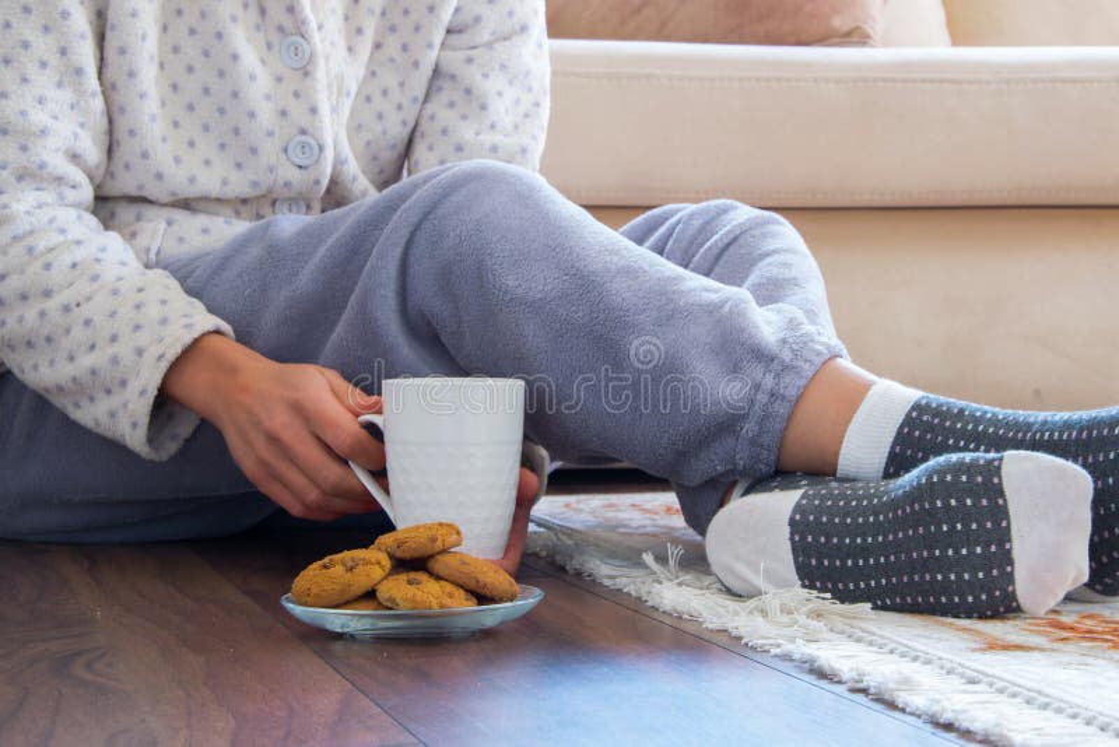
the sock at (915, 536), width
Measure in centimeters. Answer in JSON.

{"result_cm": 8.3}

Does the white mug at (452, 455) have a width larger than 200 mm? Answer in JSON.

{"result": false}

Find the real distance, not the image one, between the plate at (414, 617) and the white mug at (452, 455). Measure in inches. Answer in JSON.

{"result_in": 5.0}

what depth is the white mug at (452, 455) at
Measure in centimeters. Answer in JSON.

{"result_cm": 125.4}

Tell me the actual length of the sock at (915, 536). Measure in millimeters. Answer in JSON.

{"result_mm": 222}

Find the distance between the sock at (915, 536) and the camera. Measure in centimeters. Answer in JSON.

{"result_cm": 119.5}

